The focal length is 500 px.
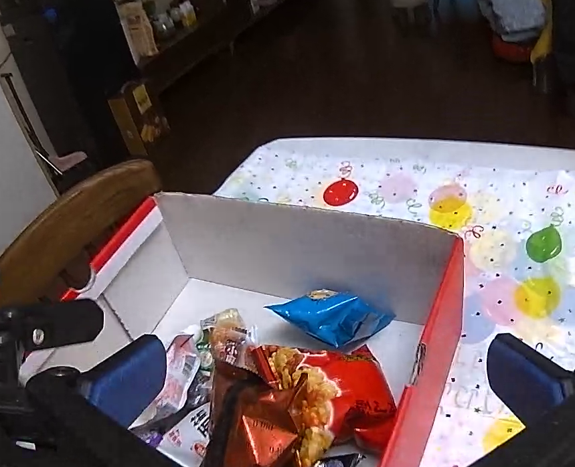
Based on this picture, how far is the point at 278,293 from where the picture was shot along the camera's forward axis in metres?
0.46

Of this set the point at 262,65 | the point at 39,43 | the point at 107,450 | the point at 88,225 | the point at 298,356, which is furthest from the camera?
the point at 262,65

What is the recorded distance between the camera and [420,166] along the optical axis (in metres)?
0.56

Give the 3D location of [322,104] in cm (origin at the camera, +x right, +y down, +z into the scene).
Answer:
(15.9, -60.5, 230.5)

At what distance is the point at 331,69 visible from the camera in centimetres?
258.4

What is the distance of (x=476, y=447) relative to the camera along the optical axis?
30.9 cm

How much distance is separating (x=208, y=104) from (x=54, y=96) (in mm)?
842

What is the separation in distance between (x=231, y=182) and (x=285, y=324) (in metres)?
0.25

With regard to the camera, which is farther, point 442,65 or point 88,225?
point 442,65

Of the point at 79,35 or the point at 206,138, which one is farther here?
the point at 206,138

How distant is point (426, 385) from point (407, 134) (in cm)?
177.6

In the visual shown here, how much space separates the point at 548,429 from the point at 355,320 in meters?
0.30

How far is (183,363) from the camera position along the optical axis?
0.37 meters

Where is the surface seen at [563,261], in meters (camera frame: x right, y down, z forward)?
(0.251, 0.027, 0.409)

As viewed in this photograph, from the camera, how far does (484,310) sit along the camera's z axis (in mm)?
395

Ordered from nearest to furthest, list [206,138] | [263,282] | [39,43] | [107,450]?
[107,450], [263,282], [39,43], [206,138]

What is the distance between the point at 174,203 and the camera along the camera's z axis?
17.32 inches

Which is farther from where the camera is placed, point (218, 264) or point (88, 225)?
point (88, 225)

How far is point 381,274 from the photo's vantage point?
0.38 meters

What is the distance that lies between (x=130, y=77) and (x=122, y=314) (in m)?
2.12

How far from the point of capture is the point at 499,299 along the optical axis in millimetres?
399

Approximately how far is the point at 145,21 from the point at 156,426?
2446mm

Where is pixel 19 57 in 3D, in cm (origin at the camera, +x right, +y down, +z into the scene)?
(-126.4, -80.4, 200.1)
